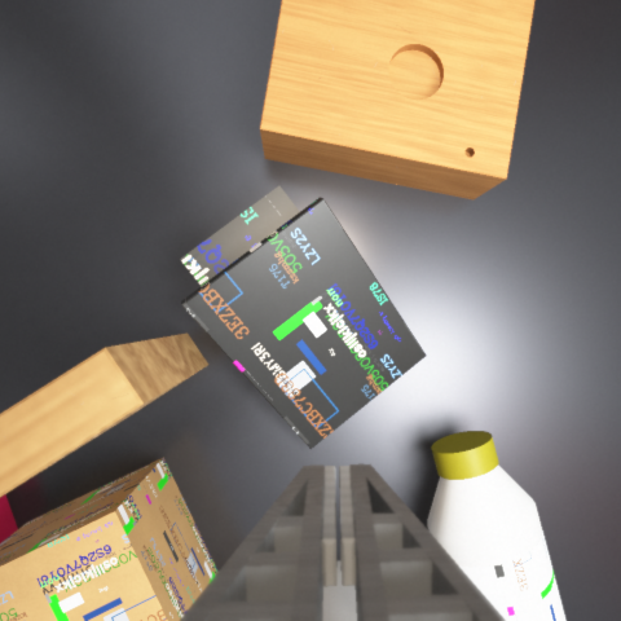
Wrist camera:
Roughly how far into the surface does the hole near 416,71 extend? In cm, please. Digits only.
0.6
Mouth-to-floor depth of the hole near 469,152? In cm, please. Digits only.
0.6
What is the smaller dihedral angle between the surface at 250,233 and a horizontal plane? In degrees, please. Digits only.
0
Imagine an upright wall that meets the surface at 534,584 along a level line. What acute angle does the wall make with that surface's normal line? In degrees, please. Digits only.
22
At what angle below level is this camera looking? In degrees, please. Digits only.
88
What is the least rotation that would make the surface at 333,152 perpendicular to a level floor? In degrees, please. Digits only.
0
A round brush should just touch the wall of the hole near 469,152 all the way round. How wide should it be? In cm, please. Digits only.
0.5
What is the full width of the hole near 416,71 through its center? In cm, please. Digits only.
2.6
